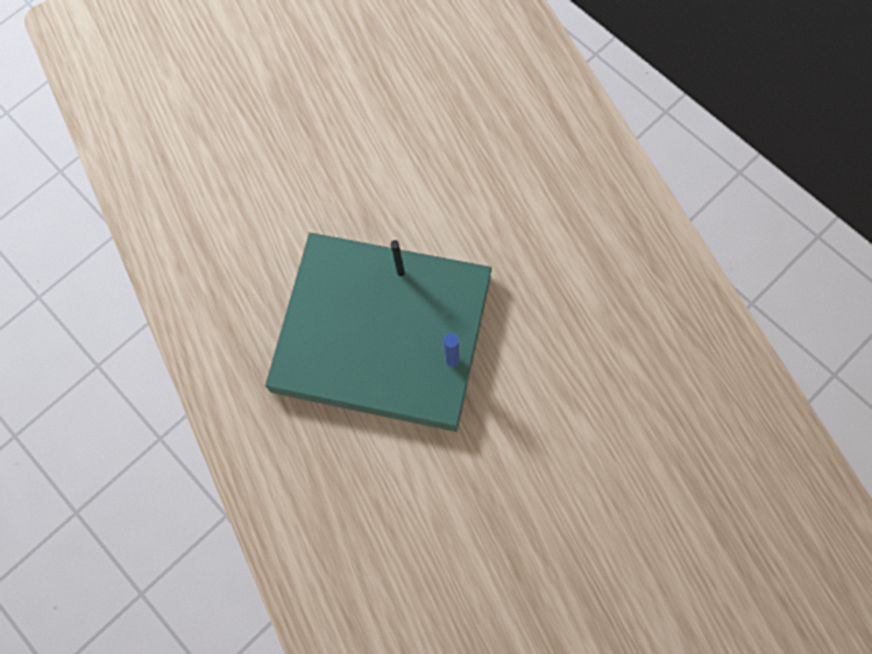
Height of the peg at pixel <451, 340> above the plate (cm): 3.7
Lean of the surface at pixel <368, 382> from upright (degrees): 90
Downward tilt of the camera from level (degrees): 72
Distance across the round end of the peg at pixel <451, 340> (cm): 0.7
